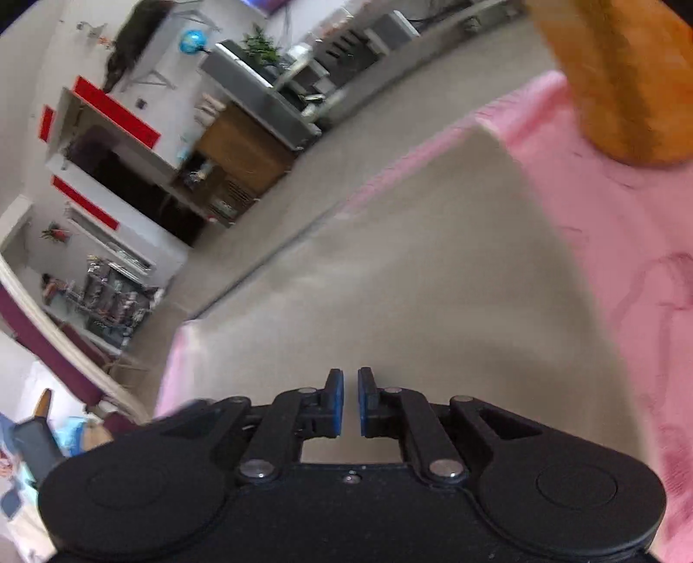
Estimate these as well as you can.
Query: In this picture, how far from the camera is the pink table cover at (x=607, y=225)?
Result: 94 mm
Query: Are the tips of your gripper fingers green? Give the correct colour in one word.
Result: Blue
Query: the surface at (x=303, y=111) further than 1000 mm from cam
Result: Yes
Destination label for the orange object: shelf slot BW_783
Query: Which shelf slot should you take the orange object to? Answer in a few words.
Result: Shelf slot BW_783
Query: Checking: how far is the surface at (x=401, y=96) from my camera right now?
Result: 1475 mm
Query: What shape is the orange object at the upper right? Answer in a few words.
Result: Round, like a cylinder
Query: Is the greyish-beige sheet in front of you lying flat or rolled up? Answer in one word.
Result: Flat
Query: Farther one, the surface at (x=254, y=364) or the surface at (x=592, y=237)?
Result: The surface at (x=254, y=364)
